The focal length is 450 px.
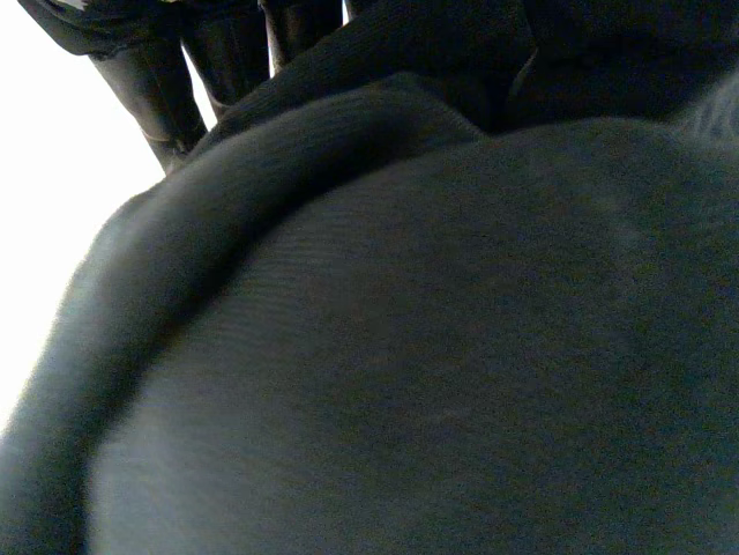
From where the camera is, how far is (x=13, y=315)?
52.1cm

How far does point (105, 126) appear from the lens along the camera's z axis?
60.0 cm

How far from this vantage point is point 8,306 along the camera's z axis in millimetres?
522

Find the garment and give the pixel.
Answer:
[439,347]

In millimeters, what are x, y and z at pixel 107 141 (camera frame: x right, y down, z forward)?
(-348, -185, 595)

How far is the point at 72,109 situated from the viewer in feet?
1.966

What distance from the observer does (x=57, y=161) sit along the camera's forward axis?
1.898 ft

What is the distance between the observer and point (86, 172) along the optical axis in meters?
0.580

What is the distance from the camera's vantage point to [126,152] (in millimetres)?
595

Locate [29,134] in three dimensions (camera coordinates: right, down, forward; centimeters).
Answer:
(-44.3, -19.1, 58.3)

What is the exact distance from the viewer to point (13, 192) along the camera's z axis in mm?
560
